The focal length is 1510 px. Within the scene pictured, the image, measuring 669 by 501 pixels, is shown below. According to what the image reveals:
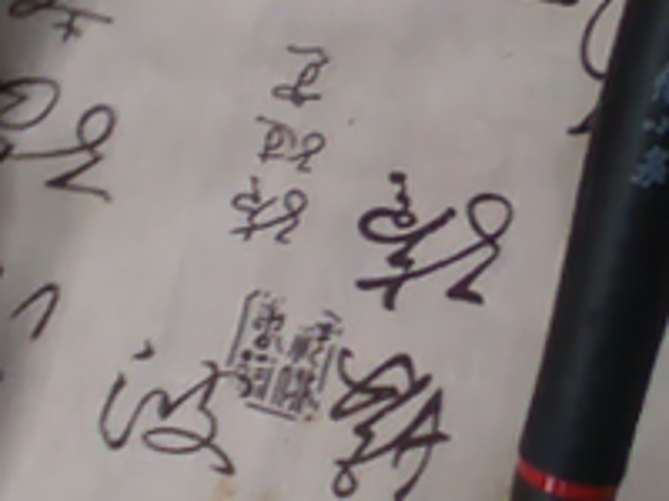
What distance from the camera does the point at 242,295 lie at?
42.1cm

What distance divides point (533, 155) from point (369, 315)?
63 mm

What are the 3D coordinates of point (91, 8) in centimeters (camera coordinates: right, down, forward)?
(-6.6, -6.7, 42.6)

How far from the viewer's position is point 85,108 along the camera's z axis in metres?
0.43

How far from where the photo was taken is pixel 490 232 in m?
0.41

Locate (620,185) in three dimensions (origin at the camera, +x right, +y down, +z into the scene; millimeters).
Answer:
(55, -13, 286)

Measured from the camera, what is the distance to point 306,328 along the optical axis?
0.42 meters

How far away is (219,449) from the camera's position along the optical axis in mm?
425

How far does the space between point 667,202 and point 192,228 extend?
0.17m

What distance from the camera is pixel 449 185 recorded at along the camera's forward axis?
0.41m

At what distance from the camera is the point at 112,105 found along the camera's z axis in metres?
0.42

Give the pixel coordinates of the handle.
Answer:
[633,218]

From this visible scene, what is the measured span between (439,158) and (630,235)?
0.411 feet

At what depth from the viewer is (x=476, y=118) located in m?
0.41

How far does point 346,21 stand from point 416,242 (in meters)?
0.06
